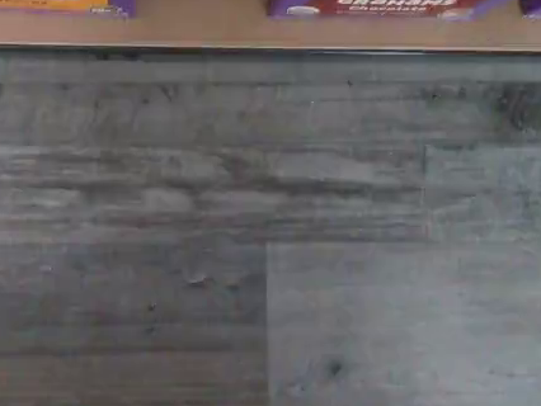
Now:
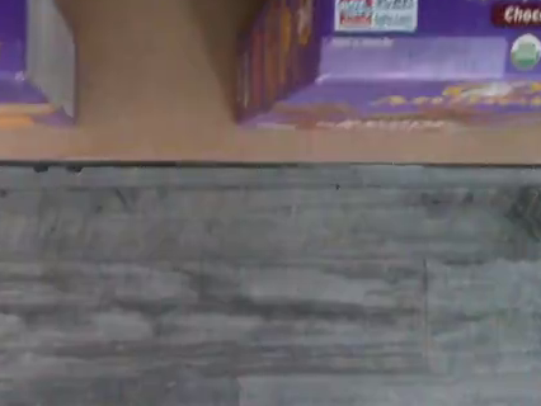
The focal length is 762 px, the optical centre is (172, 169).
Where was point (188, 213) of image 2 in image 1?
[222, 106]
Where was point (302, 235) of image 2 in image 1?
[320, 124]
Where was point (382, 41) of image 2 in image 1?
out of view
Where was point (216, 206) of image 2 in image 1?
[246, 99]
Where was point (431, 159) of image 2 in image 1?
[430, 45]
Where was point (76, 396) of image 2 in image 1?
[128, 259]
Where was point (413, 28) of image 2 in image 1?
out of view
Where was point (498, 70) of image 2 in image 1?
out of view
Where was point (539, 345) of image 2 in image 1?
[522, 218]
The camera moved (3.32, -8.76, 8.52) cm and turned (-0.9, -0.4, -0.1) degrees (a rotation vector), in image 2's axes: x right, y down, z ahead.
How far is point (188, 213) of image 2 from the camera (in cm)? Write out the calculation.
Same point in image 1: (222, 106)
Lens distortion: small
With the camera's turn undone = (222, 106) rotated by (0.9, 0.4, 0.1) degrees = (228, 94)
Disparity in y = 94 - 213 = -119 px
Pixels from centre = 94 - 169 = -75 px
Depth = (focal length * move down - pixels from centre * move ahead) / disparity = (762 * (-8.76) - (-75) * 8.52) / (-119) = (-6675.12 - (-639)) / (-119) = -6036.12 / (-119) = 50.7 cm
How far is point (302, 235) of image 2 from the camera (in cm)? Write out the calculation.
Same point in image 1: (320, 124)
Lens distortion: small
With the camera's turn undone = (320, 124) rotated by (0.9, 0.4, 0.1) degrees = (326, 112)
Disparity in y = 112 - 235 = -123 px
Pixels from centre = 112 - 169 = -57 px
Depth = (focal length * move down - pixels from centre * move ahead) / disparity = (762 * (-8.76) - (-57) * 8.52) / (-123) = (-6675.12 - (-485.64)) / (-123) = -6189.48 / (-123) = 50.3 cm
